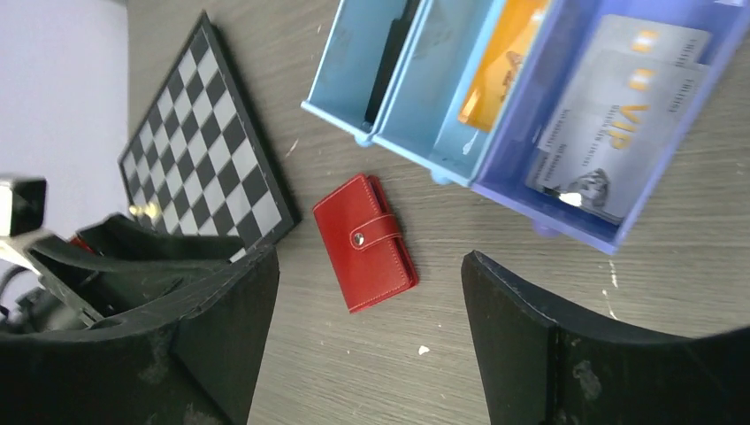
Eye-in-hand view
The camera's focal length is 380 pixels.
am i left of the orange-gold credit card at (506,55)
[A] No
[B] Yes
[B] Yes

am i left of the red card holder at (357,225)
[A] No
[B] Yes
[A] No

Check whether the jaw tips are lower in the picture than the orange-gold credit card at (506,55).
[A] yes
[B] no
[A] yes

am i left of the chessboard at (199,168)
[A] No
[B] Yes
[A] No

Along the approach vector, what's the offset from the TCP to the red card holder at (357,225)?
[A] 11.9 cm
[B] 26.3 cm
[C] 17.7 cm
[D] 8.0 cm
[A] 11.9 cm

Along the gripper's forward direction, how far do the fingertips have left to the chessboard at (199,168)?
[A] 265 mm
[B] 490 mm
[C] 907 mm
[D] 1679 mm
[A] 265 mm

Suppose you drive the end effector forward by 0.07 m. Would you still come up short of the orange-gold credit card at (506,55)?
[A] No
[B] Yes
[B] Yes

